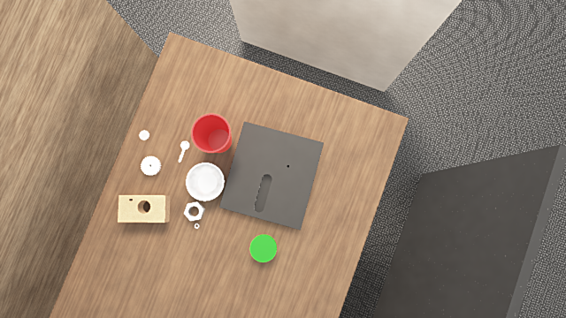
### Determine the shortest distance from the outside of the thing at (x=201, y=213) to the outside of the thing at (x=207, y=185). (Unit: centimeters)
1

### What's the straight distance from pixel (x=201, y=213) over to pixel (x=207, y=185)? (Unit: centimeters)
6

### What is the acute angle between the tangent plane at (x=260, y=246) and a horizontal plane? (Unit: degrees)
0

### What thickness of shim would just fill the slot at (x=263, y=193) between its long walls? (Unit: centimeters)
2

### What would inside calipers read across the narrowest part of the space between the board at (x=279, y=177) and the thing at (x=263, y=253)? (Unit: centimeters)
3

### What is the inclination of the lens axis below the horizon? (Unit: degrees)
84

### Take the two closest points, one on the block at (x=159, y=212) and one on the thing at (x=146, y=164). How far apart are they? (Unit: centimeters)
5

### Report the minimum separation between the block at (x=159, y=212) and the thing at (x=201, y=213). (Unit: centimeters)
4

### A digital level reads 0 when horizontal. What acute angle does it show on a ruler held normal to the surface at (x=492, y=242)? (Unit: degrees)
0

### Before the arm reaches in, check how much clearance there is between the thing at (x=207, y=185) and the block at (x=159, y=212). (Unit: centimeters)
5

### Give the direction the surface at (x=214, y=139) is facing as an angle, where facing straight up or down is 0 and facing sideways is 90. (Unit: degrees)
1

